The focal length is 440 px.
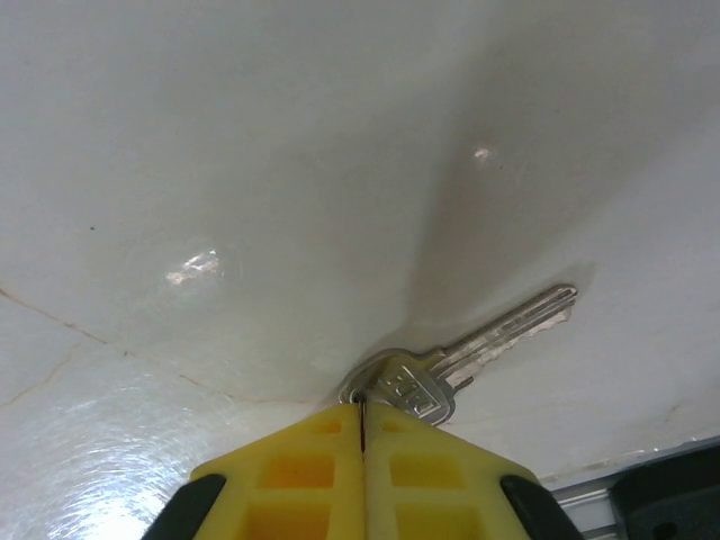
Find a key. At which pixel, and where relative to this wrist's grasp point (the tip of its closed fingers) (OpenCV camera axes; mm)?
(450,365), offset (18, -13, 0)

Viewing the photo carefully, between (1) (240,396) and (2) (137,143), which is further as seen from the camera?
(1) (240,396)

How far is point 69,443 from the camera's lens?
10.4 centimetres

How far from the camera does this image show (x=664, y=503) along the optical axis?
12.7 centimetres

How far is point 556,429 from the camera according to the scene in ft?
0.36

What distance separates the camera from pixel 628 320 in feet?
0.30

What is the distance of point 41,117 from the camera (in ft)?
0.21

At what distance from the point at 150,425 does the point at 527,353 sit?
0.284ft

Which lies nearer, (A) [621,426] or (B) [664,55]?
(B) [664,55]

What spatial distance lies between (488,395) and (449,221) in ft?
0.15

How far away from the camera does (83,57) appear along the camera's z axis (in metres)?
0.06

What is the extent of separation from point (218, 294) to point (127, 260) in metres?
0.02

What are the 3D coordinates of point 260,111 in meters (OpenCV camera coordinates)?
(-0.014, -0.023, 0.064)

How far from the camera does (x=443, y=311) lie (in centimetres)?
8.7

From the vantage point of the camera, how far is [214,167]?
0.07 metres

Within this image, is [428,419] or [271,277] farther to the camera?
[428,419]

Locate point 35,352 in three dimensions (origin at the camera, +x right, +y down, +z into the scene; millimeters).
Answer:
(-65, 17, 88)

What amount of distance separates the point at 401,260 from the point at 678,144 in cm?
4.8
